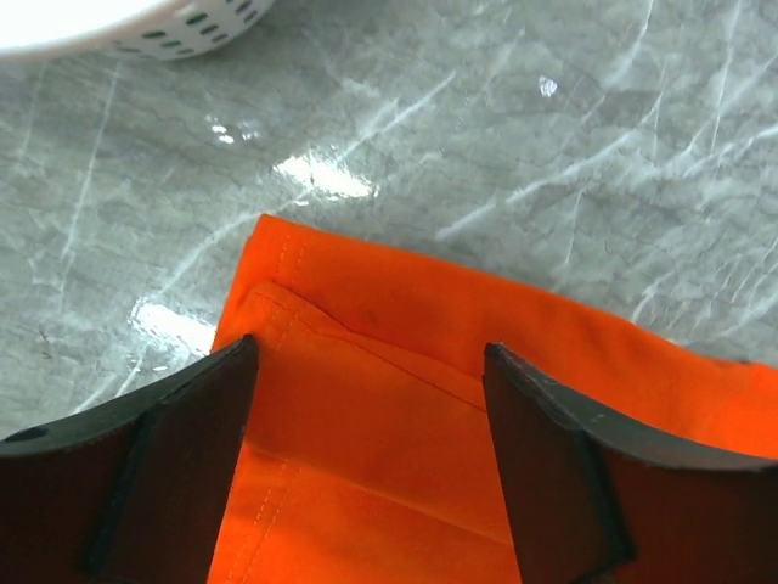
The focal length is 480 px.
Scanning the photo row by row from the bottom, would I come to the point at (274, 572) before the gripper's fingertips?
Yes.
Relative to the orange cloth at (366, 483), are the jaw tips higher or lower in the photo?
Higher.
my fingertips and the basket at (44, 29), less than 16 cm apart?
Yes.
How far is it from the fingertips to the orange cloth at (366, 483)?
52 mm.
